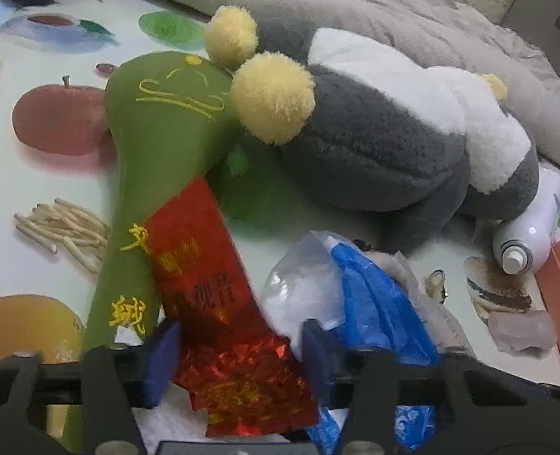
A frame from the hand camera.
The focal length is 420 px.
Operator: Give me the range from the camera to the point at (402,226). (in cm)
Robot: 28.5 cm
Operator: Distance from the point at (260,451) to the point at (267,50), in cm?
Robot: 26.8 cm
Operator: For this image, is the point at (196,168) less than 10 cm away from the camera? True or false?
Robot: false
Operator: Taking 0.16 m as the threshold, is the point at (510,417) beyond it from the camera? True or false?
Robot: false
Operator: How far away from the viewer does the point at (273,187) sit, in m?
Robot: 0.297 m
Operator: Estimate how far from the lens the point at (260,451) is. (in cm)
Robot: 6.1 cm
